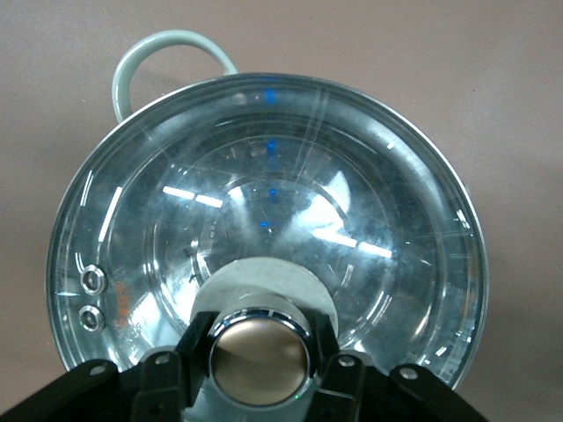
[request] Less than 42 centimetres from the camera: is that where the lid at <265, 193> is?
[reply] Yes.
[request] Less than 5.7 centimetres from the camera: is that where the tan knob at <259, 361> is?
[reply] No.
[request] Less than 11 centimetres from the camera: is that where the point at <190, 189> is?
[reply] No.
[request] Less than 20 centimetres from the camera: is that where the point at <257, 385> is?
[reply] Yes.
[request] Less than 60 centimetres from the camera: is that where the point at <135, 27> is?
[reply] Yes.
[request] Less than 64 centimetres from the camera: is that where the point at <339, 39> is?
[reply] Yes.
